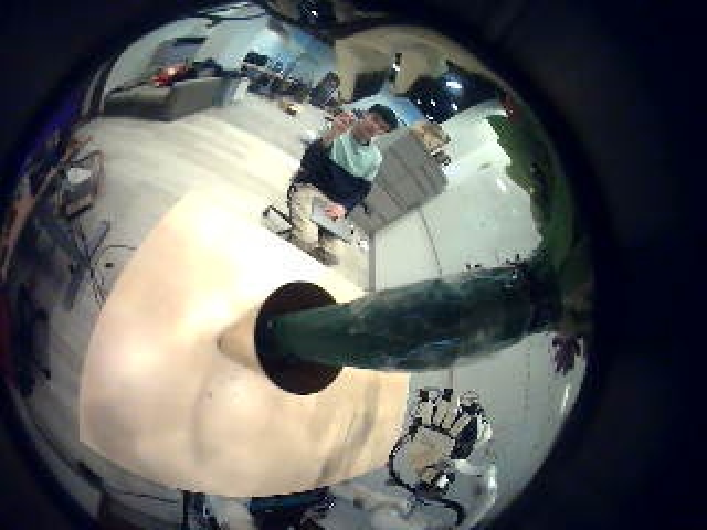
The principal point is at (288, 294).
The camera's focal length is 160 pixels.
> Could you estimate how far pixel column 228, row 177 is from the camera? Give it in inches.
52.3 inches
> What's the straight distance from pixel column 244, row 356 over to pixel column 184, row 283? Give it in inches.
11.6 inches
> Has pixel column 297, row 442 got more than 8 inches of space between it and the camera?
yes
> For this image, determine the depth of pixel column 244, row 356. Give it in inches.
5.3 inches
> distance from pixel column 297, row 442 to pixel column 239, row 228? Give it in inches.
24.8 inches
> What is the distance between the camera and pixel column 215, row 199? Give it in inches.
47.8 inches
> depth check: pixel column 184, row 283 beyond pixel column 239, row 228?
no
> Tell me the distance between the camera and pixel column 423, row 268. Give it in inches.
55.2 inches
